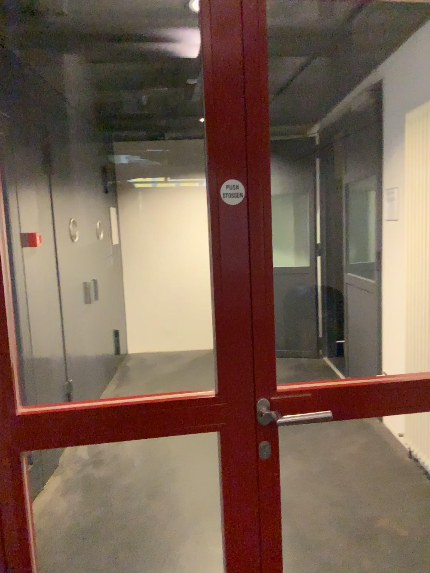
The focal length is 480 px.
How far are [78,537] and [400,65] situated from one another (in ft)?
10.4

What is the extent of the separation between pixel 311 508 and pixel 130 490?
3.44ft

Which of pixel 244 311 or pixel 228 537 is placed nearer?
pixel 244 311

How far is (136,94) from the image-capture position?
144 inches

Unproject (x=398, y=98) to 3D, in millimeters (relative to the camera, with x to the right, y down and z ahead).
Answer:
(1122, -1106, 2893)

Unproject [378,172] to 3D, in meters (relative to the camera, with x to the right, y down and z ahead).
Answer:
(1.14, -0.75, 3.29)

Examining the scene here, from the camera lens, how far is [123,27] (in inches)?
95.9

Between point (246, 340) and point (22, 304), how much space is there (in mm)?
1980

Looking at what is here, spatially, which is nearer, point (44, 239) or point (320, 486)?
point (320, 486)

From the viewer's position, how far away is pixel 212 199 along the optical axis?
114cm

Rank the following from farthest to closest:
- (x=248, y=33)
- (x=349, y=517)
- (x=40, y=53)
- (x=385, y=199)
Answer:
(x=385, y=199) → (x=40, y=53) → (x=349, y=517) → (x=248, y=33)

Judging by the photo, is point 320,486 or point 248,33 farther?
point 320,486

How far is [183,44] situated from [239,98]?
1798mm

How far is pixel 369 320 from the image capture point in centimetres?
375

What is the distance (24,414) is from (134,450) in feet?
7.79

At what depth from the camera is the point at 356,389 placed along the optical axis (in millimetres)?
1231

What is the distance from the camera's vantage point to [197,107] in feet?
11.5

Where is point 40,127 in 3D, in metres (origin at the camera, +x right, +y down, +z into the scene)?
(-1.16, -1.02, 3.19)

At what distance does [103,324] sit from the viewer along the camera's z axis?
4.59 metres

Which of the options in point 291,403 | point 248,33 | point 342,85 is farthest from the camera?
point 342,85

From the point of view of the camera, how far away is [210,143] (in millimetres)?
1116

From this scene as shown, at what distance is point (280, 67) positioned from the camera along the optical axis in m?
3.20

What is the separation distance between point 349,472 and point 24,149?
2708 millimetres
